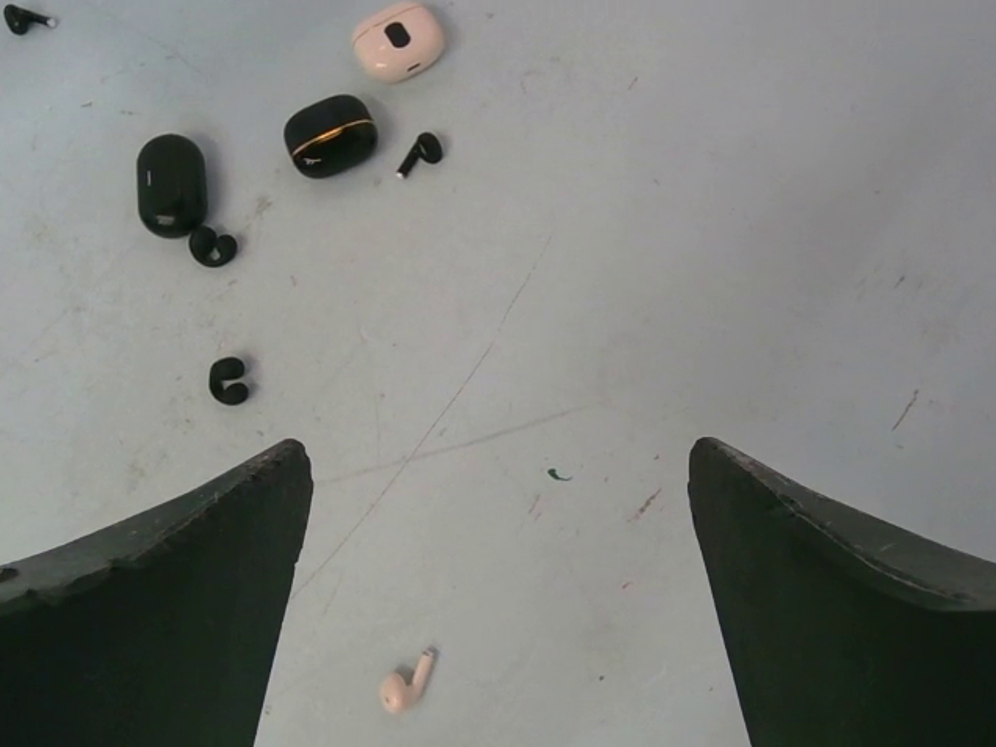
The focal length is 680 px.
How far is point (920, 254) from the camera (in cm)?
36.1
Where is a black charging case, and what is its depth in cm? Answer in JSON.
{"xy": [329, 129], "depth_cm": 38.8}
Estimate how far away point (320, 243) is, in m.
0.40
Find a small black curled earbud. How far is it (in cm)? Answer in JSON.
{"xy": [227, 370], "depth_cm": 36.9}
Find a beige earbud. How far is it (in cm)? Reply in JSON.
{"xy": [398, 692], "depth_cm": 31.7}
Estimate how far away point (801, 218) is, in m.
0.37
